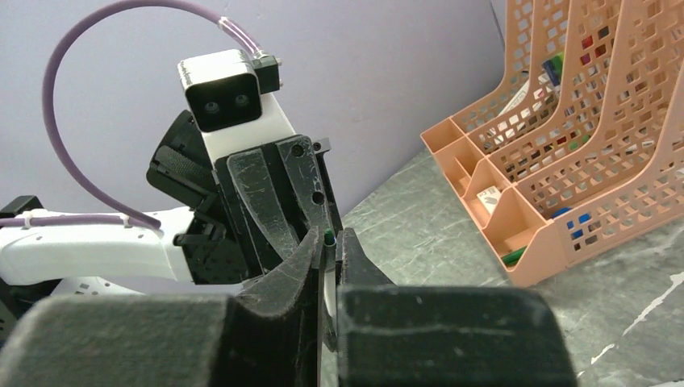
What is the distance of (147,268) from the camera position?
13.10 inches

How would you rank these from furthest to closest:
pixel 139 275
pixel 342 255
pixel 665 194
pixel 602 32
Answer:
pixel 602 32 → pixel 665 194 → pixel 139 275 → pixel 342 255

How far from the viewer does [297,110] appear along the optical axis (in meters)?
0.677

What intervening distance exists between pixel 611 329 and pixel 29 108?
0.825 meters

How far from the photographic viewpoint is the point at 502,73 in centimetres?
82.5

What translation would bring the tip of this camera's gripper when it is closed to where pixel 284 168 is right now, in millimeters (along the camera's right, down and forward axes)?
(-34, -33, 70)

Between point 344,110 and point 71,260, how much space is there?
51.7 cm

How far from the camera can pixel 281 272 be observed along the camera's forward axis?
9.4 centimetres

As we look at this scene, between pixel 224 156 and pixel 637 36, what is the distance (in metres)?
0.426

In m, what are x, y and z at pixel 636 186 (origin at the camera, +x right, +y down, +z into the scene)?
(0.307, -0.006, 0.369)

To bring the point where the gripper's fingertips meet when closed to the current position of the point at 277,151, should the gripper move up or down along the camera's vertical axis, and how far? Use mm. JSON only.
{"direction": "up", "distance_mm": 44}

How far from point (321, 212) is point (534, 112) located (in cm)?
50.2

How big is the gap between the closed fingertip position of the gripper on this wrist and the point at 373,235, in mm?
534

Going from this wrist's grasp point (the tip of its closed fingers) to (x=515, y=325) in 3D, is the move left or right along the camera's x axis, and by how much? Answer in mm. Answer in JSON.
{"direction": "right", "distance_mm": 22}

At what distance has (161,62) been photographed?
57.0 cm

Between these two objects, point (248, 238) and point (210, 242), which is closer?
point (248, 238)

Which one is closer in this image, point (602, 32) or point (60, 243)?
point (60, 243)

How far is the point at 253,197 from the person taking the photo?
0.208 m

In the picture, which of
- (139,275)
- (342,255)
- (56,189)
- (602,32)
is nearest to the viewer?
(342,255)

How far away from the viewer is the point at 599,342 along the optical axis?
0.359 metres

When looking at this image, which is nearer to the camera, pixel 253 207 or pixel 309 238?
pixel 309 238

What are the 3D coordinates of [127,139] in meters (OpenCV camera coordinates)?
(-0.375, -0.088, 0.588)

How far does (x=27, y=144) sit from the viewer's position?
54.0cm

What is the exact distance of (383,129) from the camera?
0.760 meters

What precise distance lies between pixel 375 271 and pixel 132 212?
31.8 centimetres

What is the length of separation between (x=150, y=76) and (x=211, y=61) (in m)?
0.455

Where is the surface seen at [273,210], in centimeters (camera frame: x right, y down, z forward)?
(-4.4, 1.1, 20.8)
